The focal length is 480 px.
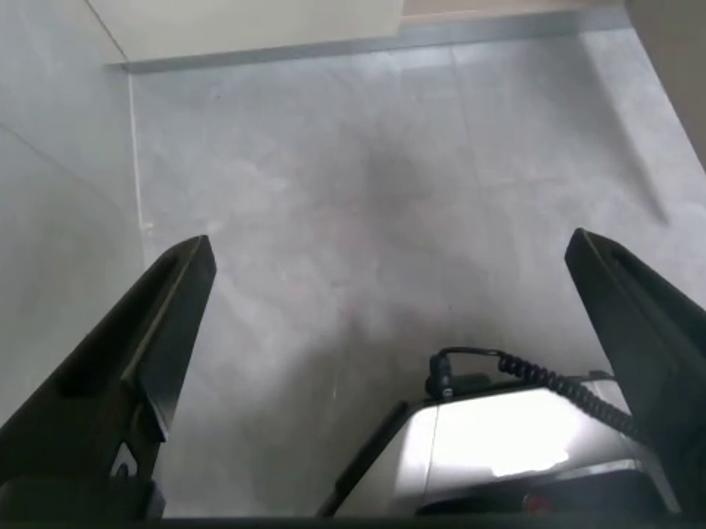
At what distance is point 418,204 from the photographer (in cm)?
77.2

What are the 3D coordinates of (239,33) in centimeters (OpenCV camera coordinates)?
(-14.7, -29.7, 60.7)

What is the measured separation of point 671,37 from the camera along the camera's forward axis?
0.62 metres

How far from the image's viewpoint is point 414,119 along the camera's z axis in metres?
0.79

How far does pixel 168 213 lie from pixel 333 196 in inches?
10.19

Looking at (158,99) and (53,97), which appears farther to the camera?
(158,99)

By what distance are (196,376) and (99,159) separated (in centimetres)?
32.8

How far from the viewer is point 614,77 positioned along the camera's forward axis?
82.1cm

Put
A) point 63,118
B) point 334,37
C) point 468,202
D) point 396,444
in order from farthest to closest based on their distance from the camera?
1. point 468,202
2. point 334,37
3. point 63,118
4. point 396,444

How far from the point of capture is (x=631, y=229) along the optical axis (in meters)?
0.79

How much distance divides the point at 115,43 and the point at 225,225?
0.28 m

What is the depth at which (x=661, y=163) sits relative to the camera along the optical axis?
81.1cm

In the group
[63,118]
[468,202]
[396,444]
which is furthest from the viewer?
[468,202]

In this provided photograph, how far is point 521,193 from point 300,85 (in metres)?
0.41

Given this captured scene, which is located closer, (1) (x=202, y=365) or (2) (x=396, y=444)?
(2) (x=396, y=444)

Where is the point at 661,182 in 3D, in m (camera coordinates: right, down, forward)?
(0.530, -0.140, 0.802)

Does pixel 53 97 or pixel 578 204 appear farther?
pixel 578 204

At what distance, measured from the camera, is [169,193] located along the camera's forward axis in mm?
743

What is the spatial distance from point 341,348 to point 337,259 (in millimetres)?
140

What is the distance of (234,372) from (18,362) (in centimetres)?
30.4

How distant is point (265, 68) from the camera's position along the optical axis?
2.520 ft

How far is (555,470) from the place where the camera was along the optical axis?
48.8 centimetres

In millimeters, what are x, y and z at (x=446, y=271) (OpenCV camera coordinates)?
(147, 11, 749)
